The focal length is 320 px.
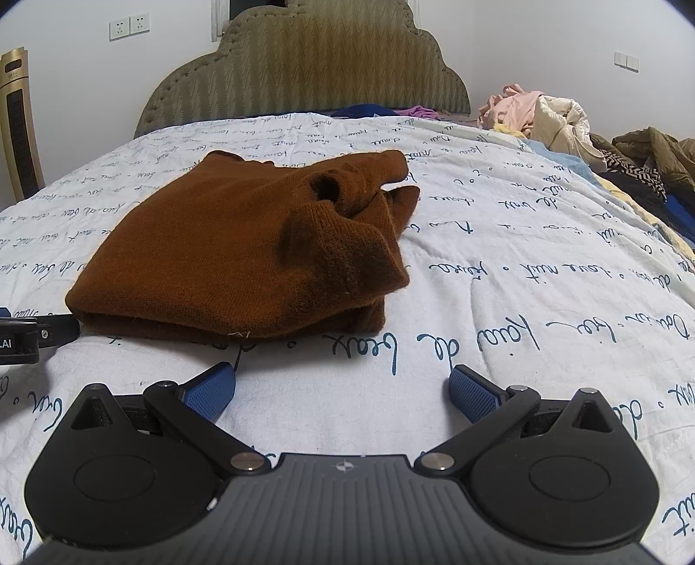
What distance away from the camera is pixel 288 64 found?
119.5cm

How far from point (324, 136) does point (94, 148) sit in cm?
108.2

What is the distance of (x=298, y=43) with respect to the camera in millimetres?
1156

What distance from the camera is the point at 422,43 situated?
4.944ft

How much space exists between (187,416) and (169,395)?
1.3 centimetres

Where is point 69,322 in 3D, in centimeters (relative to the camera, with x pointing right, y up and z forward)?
(-16.7, -1.9, 14.5)

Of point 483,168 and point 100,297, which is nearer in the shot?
point 100,297

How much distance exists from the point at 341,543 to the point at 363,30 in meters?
1.862

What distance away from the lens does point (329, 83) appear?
136.1cm

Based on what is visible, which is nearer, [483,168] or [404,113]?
[483,168]

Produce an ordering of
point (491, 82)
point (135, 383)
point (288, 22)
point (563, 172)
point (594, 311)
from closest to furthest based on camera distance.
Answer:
point (135, 383), point (594, 311), point (563, 172), point (288, 22), point (491, 82)

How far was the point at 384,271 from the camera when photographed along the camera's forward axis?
12.8 centimetres

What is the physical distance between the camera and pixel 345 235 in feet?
0.414

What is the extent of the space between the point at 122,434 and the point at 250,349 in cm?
10.0

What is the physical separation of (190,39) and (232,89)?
0.321 m

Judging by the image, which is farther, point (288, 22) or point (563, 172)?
point (288, 22)

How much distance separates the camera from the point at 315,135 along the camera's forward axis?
1.861 feet

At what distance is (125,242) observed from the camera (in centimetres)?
17.4

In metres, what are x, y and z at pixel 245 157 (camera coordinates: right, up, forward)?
(-0.155, 0.211, 0.465)

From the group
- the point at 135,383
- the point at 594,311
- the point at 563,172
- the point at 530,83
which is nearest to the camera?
the point at 135,383

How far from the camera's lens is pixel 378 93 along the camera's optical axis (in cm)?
154.5

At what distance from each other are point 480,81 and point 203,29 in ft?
6.143

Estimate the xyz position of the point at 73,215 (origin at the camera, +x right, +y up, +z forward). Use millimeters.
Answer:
(-353, 100, 306)
